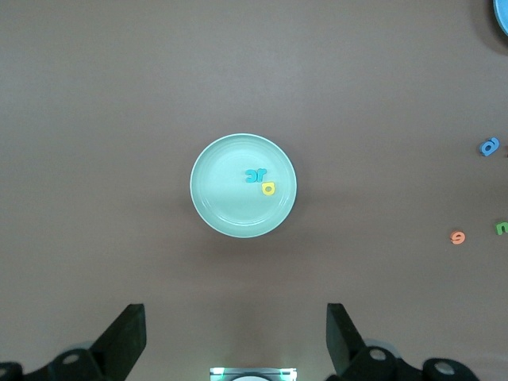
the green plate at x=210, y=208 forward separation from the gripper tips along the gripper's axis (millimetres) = 434
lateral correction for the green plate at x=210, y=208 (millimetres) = 79 left
